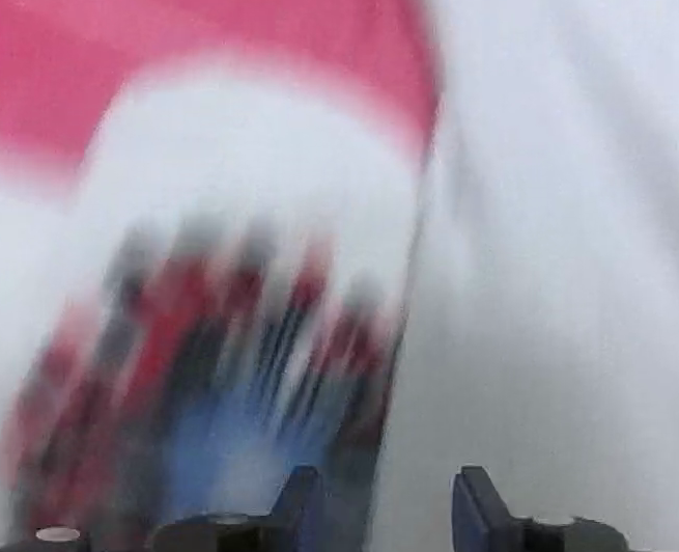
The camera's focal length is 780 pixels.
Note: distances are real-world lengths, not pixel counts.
How far is point (85, 279) from point (131, 476)? Roughly is fine.
approx. 5 cm
Report the depth value at point (33, 18). Roughly is fine.
approx. 20 cm
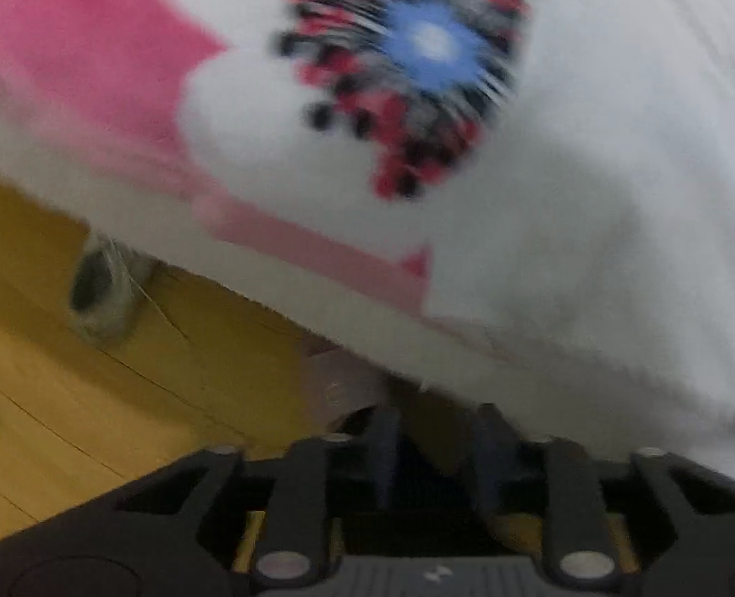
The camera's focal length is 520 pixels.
How far is point (721, 535) from point (300, 538)? Roughly is fine.
approx. 6 cm
Report the depth value at point (300, 538). Roughly is fine.
approx. 7 cm
